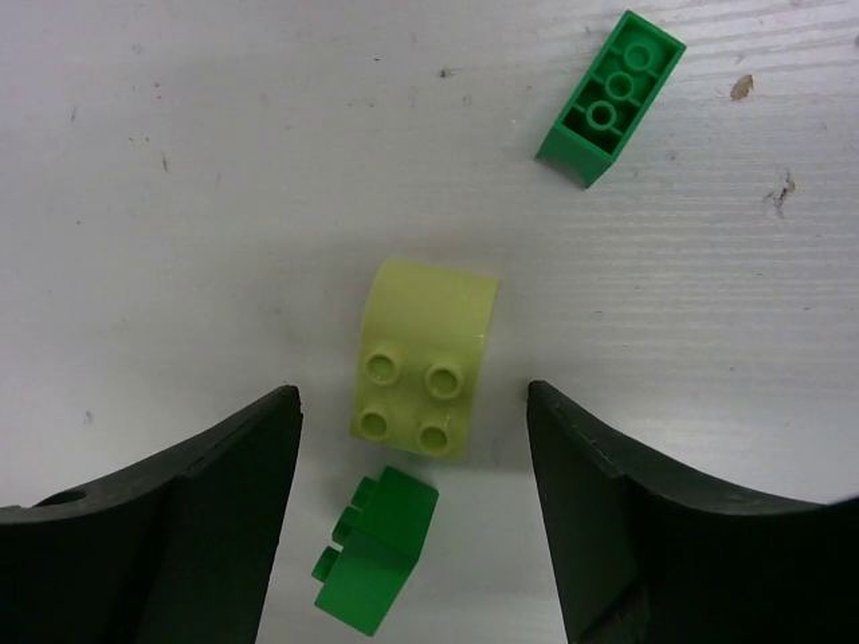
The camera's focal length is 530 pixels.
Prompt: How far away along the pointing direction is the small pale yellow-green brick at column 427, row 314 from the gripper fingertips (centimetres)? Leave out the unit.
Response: 0.6

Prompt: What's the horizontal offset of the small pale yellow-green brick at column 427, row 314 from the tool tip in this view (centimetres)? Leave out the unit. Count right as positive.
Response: 0.4

